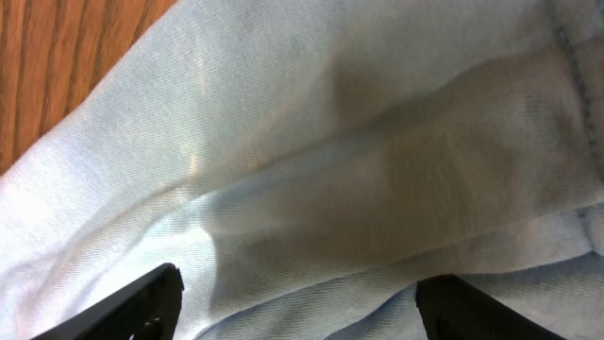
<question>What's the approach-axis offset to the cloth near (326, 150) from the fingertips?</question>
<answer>about 1.4 centimeters</answer>
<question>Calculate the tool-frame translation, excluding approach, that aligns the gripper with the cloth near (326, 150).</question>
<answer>0.8 centimeters right, 3.8 centimeters up</answer>
